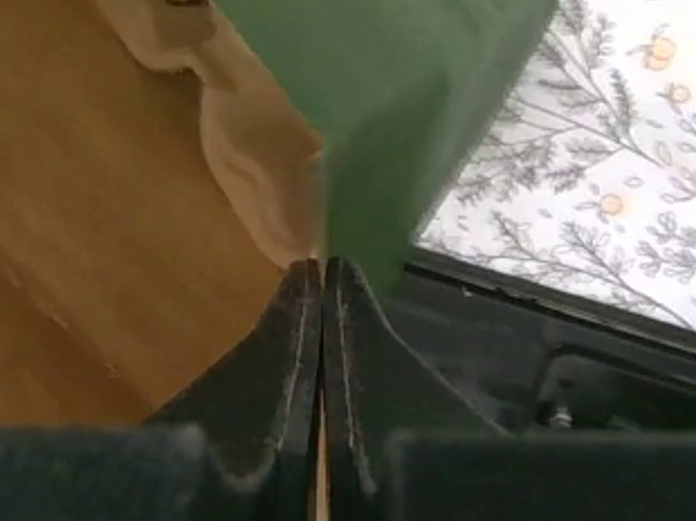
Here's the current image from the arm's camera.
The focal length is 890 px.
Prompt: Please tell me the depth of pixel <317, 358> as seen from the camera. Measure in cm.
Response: 10.3 centimeters

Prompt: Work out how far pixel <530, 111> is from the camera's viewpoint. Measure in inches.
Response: 14.9 inches

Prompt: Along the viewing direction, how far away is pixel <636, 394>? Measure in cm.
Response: 41.2 centimeters

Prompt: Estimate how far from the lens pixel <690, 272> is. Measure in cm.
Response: 38.5 centimeters

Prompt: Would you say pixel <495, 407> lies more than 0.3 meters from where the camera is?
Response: Yes

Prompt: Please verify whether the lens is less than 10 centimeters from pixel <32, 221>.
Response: No

